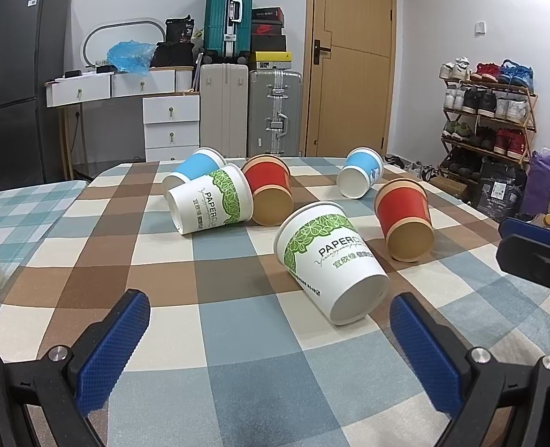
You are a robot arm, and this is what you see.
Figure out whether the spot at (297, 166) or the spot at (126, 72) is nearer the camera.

the spot at (297, 166)

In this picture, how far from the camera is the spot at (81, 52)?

1.62 metres

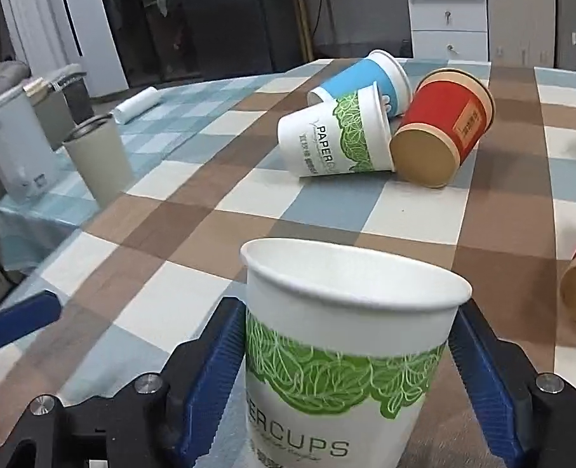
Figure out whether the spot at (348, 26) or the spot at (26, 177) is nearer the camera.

the spot at (26, 177)

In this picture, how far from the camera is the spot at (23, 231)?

0.76 metres

